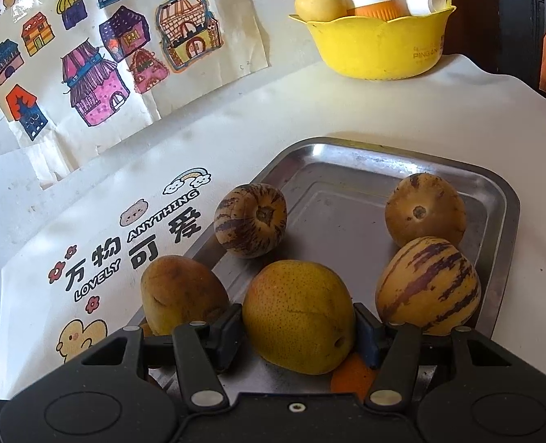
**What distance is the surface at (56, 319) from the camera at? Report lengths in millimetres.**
239 millimetres.

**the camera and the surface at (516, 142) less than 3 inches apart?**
No.

